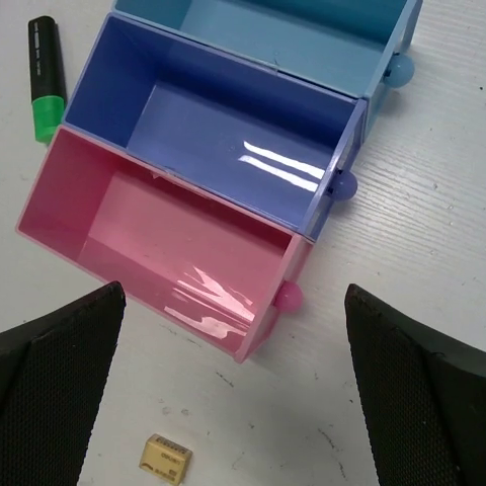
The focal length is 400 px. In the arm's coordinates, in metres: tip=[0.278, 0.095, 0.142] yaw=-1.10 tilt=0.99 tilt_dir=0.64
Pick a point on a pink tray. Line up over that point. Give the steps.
Pink tray: at (270, 294)
Where the gripper would land: (266, 290)
Error right in the image ≈ 0.002 m
Error up in the image ≈ -0.002 m
Image right, in the arm's axes = (cos(yaw), sin(yaw)) = (cos(-1.10), sin(-1.10)) = (0.454, -0.891)
Image up, in the arm's axes = (-sin(yaw), cos(yaw)) = (0.891, 0.454)
Move = error right * image right + error up * image up = 0.002 * (0.454, -0.891) + (-0.002) * (0.891, 0.454) = (-0.001, -0.003) m
Goal = tip + move = (0.278, 0.095) + (-0.001, -0.003) = (0.277, 0.092) m
Length of the move = sqrt((-0.001)^2 + (-0.003)^2) = 0.003 m
Lined up before the move (within 0.02 m)? 0.003 < 0.02, so yes
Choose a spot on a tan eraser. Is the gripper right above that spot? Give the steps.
Tan eraser: at (165, 457)
Where the gripper would land: (266, 290)
Error right in the image ≈ -0.087 m
Error up in the image ≈ -0.123 m
Image right, in the arm's axes = (cos(yaw), sin(yaw)) = (cos(-1.10), sin(-1.10)) = (0.454, -0.891)
Image up, in the arm's axes = (-sin(yaw), cos(yaw)) = (0.891, 0.454)
Move = error right * image right + error up * image up = -0.087 * (0.454, -0.891) + (-0.123) * (0.891, 0.454) = (-0.149, 0.022) m
Goal = tip + move = (0.278, 0.095) + (-0.149, 0.022) = (0.129, 0.117) m
Length of the move = sqrt((-0.149)^2 + 0.022^2) = 0.151 m
Lined up (within 0.02 m)? 0.151 >= 0.02, so no
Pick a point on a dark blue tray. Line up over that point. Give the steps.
Dark blue tray: at (220, 127)
Where the gripper would land: (266, 290)
Error right in the image ≈ -0.050 m
Error up in the image ≈ 0.116 m
Image right, in the arm's axes = (cos(yaw), sin(yaw)) = (cos(-1.10), sin(-1.10)) = (0.454, -0.891)
Image up, in the arm's axes = (-sin(yaw), cos(yaw)) = (0.891, 0.454)
Move = error right * image right + error up * image up = -0.050 * (0.454, -0.891) + 0.116 * (0.891, 0.454) = (0.081, 0.097) m
Goal = tip + move = (0.278, 0.095) + (0.081, 0.097) = (0.359, 0.192) m
Length of the move = sqrt(0.081^2 + 0.097^2) = 0.126 m
Lined up before the move (within 0.02 m)? 0.126 >= 0.02, so no
